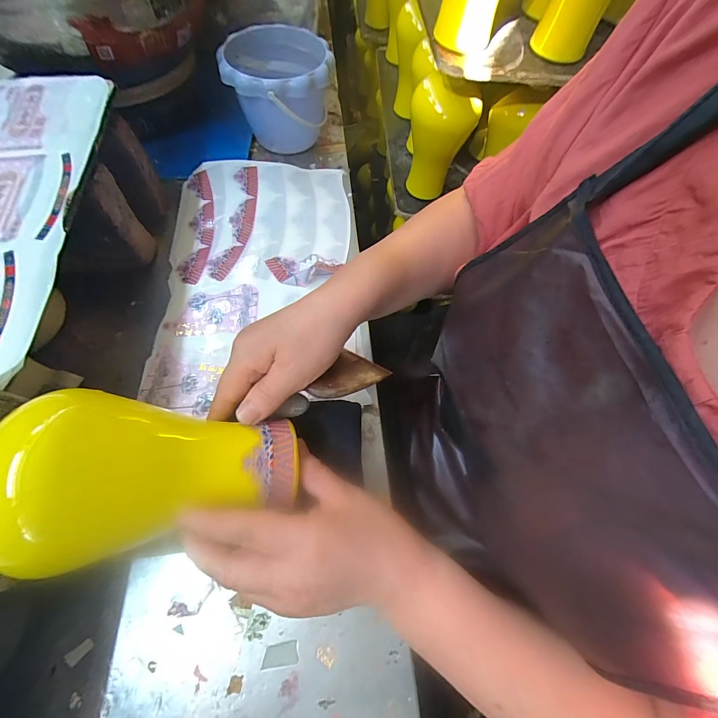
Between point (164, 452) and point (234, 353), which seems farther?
point (234, 353)

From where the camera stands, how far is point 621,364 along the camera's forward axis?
0.159 metres

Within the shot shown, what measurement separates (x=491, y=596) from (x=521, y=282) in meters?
0.214

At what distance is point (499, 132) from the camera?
53.1 centimetres

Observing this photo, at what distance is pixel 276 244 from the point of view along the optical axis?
1.495 feet

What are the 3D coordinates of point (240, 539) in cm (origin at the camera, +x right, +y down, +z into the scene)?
(-7.2, 10.9, 20.0)

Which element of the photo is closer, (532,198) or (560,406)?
(560,406)

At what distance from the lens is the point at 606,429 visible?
16.3 cm

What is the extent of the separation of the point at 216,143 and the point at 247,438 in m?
0.553

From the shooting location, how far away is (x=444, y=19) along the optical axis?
415 millimetres

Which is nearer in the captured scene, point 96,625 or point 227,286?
point 96,625

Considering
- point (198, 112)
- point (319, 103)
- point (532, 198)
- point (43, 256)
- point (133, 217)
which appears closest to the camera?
point (532, 198)

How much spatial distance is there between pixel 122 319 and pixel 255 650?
1.220 feet

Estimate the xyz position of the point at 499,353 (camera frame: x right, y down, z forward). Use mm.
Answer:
(91, -3, 213)

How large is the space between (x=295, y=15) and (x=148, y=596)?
0.927 metres

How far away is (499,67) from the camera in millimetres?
393

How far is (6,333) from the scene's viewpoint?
24.2cm

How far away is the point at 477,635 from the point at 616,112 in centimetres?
31.7

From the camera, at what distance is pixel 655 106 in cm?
16.1

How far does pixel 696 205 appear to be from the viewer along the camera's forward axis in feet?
0.483

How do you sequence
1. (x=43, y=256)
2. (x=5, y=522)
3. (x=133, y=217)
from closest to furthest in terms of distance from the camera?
(x=5, y=522)
(x=43, y=256)
(x=133, y=217)

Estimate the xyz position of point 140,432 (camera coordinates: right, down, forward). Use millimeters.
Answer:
(-140, 47, 210)

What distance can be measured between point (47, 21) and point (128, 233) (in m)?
0.221
